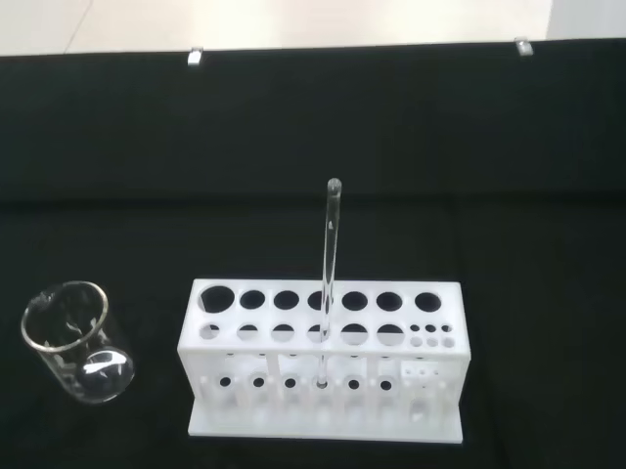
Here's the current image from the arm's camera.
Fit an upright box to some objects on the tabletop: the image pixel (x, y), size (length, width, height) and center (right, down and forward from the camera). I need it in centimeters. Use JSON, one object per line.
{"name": "glass beaker", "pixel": [71, 326], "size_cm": [7.0, 6.5, 9.5], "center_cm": [-19.9, 9.6, 52.1]}

